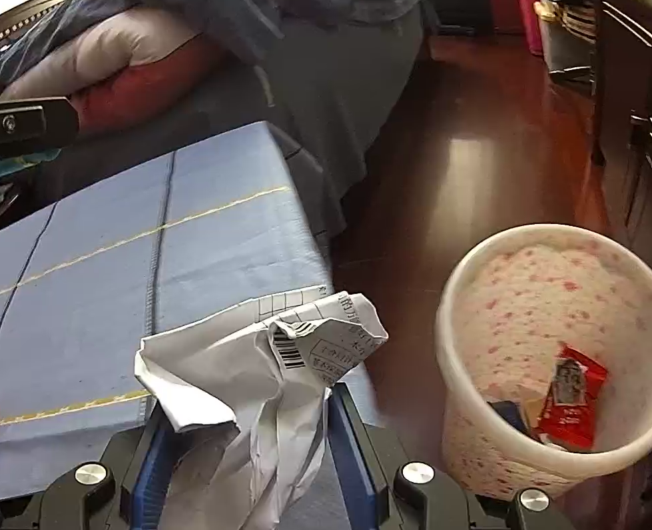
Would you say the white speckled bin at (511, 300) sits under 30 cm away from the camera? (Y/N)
N
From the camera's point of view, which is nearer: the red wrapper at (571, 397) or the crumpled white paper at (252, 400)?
The crumpled white paper
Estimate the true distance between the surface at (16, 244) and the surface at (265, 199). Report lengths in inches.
12.1 in
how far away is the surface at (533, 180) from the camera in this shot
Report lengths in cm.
106.8 cm
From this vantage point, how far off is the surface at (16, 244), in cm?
36.4 cm
